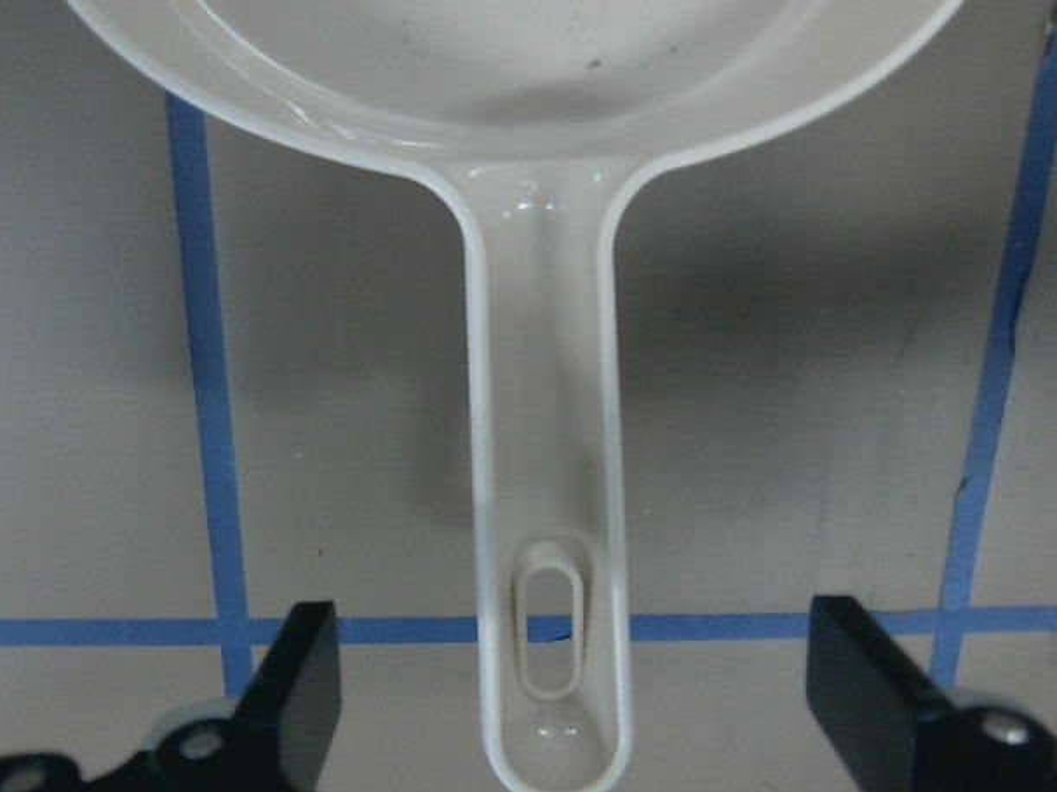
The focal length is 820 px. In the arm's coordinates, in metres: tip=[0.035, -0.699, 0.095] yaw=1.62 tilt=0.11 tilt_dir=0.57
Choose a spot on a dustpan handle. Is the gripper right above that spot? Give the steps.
Dustpan handle: pixel (544, 436)
Where the gripper would land: (566, 579)
Gap right in the image ≈ -0.005 m
Gap up in the image ≈ 0.030 m
Image right, in the arm's axes = (cos(yaw), sin(yaw)) = (cos(1.62), sin(1.62)) = (-0.049, 0.999)
Image up, in the arm's axes = (-sin(yaw), cos(yaw)) = (-0.999, -0.049)
Move = gap right · image right + gap up · image up = -0.005 · (-0.049, 0.999) + 0.030 · (-0.999, -0.049) = (-0.030, -0.006) m
New position = tip + move = (0.035, -0.699) + (-0.030, -0.006) = (0.005, -0.705) m
Distance to move = √((-0.030)² + (-0.006)²) = 0.031 m
Lined up (within 0.02 m)? 0.031 ≥ 0.02, so no
